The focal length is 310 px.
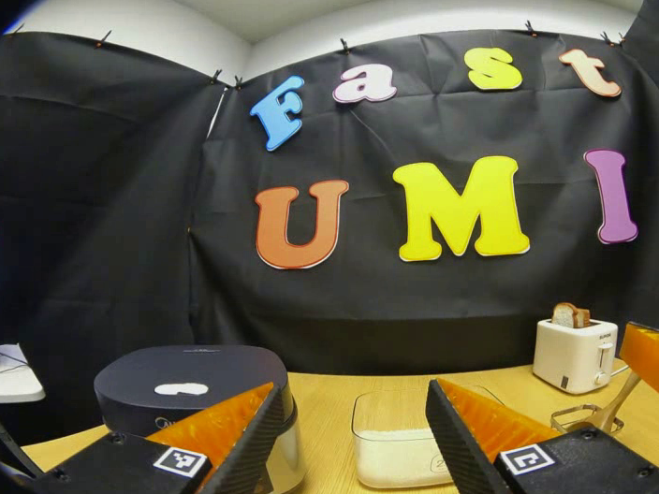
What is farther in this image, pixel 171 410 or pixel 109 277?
pixel 109 277

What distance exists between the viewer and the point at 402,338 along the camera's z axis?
2.290 ft

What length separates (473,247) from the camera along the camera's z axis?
652mm

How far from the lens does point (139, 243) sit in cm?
84.6

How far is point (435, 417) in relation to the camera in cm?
11.5

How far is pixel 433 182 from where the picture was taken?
0.709m

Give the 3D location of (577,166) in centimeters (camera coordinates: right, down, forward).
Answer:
(60.9, -24.5, 53.0)

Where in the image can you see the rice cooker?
(190, 385)

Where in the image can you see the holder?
[579,417]

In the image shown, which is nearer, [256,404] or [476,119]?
[256,404]

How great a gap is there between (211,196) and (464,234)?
844 millimetres

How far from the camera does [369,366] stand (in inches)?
28.64

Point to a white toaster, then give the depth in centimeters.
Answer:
(574, 355), 37.1 centimeters

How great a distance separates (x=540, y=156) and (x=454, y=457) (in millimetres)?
781

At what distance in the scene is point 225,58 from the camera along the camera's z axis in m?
1.485

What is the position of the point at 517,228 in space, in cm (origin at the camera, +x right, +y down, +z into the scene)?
(44.0, -5.4, 60.3)

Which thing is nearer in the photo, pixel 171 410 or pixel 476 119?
pixel 171 410

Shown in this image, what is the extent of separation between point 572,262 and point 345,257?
586 mm

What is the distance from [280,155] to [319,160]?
15.8 centimetres

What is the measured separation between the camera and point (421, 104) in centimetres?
75.1
